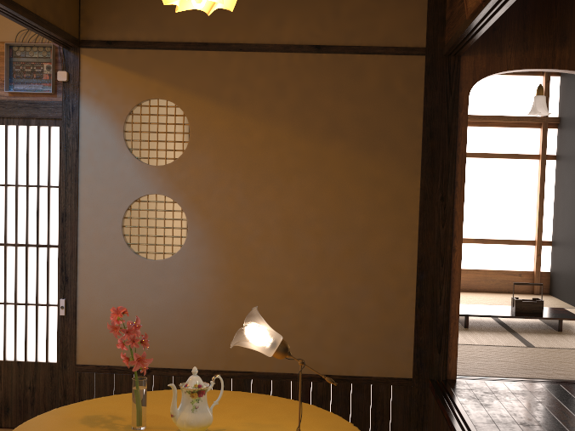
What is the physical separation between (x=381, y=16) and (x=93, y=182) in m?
2.06

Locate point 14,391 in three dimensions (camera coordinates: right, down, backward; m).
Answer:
(-1.76, 1.14, -4.86)

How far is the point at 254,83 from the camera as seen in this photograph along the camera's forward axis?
4.69 m

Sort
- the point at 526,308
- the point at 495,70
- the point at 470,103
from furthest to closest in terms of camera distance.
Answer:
the point at 470,103
the point at 526,308
the point at 495,70

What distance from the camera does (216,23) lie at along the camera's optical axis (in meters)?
4.69

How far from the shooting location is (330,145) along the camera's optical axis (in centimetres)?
468

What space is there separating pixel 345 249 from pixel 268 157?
0.75 meters

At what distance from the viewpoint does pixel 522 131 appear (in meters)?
13.0

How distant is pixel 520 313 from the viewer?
21.8 ft

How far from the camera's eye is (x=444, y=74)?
4.62m

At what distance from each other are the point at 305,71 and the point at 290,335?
5.40 ft

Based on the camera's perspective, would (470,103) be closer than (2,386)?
No

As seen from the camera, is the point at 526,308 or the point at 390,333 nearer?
the point at 390,333

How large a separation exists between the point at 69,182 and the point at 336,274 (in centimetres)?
178

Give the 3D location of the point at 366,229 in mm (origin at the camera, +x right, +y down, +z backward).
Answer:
(489, 85, -4685)

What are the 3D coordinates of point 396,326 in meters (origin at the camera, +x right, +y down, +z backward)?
(0.68, 0.69, -4.70)

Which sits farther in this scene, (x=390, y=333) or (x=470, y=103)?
(x=470, y=103)

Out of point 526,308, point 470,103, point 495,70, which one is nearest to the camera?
point 495,70

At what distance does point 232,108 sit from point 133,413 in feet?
7.79

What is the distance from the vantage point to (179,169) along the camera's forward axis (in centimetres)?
474

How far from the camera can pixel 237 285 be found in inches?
187

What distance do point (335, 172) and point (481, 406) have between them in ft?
5.35

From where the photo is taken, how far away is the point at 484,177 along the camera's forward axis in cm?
1299
